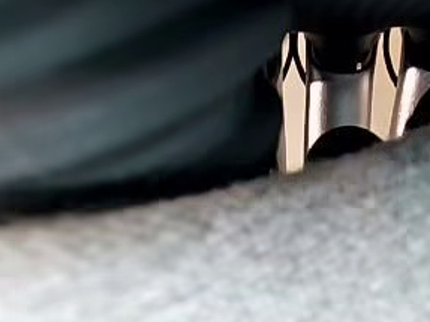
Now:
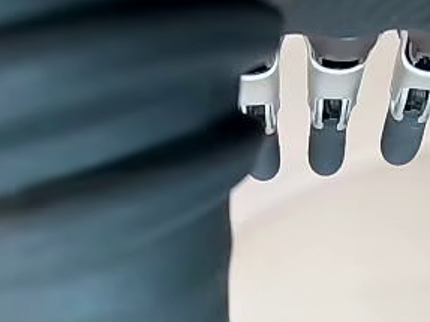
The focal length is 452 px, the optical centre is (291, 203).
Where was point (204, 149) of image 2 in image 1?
on the gripper
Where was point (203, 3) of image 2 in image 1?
on the gripper
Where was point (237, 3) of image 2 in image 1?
on the gripper
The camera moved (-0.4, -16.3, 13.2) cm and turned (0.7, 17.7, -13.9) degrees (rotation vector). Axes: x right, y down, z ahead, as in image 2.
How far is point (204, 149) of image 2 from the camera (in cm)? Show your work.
Match in image 1: it moves with the camera, so can't triangulate
Depth ≈ 6.0 cm
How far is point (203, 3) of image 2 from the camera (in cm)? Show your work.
Match in image 1: it moves with the camera, so can't triangulate
Depth ≈ 5.0 cm
